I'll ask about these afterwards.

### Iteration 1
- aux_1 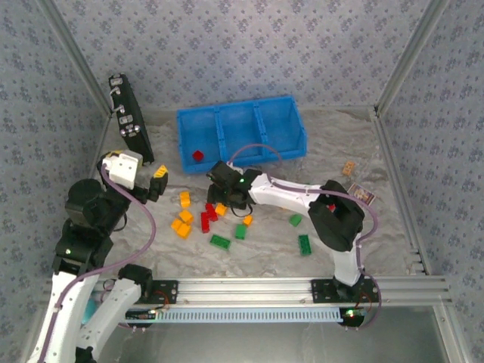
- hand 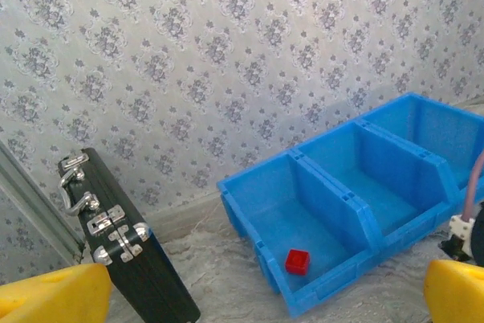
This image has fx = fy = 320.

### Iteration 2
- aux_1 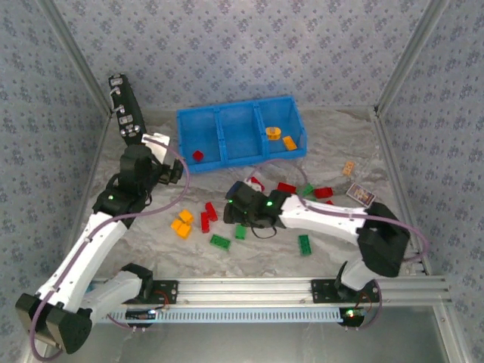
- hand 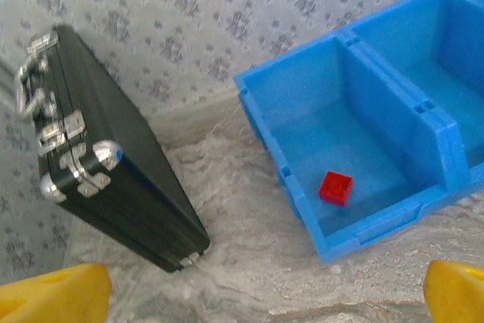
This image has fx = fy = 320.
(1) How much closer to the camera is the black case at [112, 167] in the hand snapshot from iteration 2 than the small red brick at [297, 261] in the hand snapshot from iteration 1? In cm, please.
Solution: 25.6 centimetres.
